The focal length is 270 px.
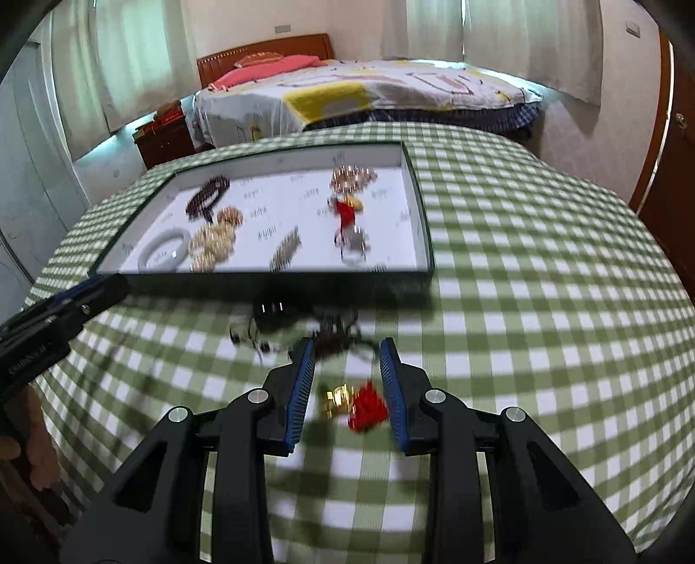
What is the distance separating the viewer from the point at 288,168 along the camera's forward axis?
316 millimetres

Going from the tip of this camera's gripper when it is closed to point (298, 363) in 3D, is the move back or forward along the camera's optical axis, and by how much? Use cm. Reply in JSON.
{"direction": "back", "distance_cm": 3.0}

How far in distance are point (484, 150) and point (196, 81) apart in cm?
249.2

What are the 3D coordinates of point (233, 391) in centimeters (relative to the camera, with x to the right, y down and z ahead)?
(-7.0, 6.8, 14.2)

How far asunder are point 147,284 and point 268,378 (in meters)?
0.171

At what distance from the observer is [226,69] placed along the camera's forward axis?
167.0 centimetres

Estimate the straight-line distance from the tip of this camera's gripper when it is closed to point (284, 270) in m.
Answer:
0.061

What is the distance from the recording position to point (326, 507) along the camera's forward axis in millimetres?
96

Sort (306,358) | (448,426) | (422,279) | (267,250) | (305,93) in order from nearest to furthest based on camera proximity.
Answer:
(448,426) < (306,358) < (422,279) < (267,250) < (305,93)

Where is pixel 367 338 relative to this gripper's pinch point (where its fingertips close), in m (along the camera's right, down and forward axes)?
(0.011, -0.001, 0.031)

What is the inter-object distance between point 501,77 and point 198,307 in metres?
1.792

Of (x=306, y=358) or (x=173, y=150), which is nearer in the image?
(x=306, y=358)

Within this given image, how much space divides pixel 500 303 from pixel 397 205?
134 millimetres

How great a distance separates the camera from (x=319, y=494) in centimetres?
10.1

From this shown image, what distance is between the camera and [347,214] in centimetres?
23.0

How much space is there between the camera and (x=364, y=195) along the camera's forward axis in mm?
266

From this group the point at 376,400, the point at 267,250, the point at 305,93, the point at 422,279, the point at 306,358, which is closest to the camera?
the point at 306,358

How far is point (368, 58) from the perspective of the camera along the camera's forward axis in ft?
5.993

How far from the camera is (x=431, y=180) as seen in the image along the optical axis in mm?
284

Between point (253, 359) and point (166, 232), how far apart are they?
20.3cm

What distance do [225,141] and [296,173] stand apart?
3.598 feet

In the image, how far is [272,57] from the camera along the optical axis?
5.272 ft

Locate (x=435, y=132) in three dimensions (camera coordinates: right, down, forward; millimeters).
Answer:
(168, -283, 441)

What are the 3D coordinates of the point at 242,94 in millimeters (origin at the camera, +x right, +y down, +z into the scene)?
(-349, -611, 678)

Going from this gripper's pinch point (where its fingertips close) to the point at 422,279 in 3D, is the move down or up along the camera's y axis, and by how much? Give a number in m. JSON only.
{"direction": "up", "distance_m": 0.037}
